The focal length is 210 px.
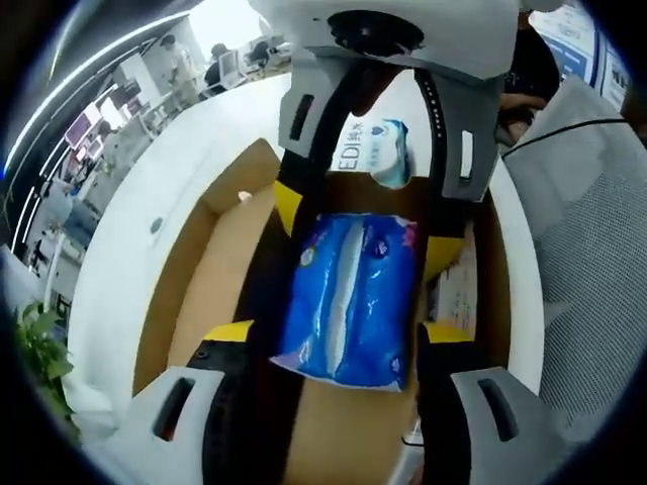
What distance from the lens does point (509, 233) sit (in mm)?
185

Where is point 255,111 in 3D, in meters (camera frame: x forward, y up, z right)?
(0.454, 0.311, -0.196)

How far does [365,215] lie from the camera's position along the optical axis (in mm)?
166

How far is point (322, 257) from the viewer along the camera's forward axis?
0.499 ft

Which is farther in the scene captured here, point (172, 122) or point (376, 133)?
point (172, 122)

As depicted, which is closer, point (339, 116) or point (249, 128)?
point (339, 116)

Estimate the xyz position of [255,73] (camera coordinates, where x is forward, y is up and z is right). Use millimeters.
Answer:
(3050, 3094, -1485)

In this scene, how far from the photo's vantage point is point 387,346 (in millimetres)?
121

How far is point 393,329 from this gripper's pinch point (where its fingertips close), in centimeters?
4.5

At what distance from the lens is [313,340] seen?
125 mm

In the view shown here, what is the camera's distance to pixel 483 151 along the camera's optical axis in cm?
7.1

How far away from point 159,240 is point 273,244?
0.973ft

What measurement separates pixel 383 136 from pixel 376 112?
0.634ft

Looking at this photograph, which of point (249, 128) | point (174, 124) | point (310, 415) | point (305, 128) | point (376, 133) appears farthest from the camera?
point (174, 124)

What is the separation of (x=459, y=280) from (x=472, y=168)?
6.8cm

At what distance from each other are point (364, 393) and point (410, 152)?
11.58 inches

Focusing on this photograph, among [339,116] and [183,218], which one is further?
[183,218]

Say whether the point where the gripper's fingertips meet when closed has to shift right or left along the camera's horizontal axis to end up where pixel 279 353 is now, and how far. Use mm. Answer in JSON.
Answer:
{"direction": "left", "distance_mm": 34}

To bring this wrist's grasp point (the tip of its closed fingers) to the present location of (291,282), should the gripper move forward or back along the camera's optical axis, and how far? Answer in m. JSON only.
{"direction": "forward", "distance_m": 0.027}

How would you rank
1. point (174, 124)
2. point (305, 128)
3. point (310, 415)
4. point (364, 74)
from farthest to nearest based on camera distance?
point (174, 124)
point (310, 415)
point (305, 128)
point (364, 74)

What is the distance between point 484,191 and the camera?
3.22 inches

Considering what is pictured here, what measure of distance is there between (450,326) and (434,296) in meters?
0.033

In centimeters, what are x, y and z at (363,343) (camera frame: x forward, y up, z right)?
(12.1, -6.8, 1.9)

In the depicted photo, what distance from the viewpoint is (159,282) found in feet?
0.581

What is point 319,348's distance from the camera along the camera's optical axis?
12.1cm

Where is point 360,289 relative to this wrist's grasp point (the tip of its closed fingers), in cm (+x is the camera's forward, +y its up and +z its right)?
(1.3, 1.4, 2.1)

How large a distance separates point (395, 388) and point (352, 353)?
43 millimetres
